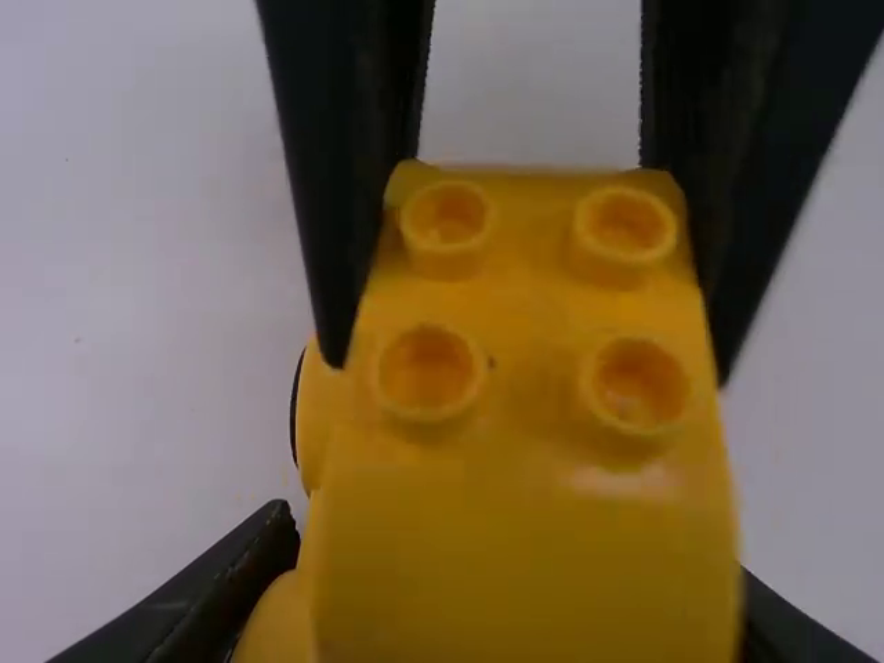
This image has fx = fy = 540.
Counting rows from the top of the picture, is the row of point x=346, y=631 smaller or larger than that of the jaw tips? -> Larger.
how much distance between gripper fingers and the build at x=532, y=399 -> About 56 millimeters.
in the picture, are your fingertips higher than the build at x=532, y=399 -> No.
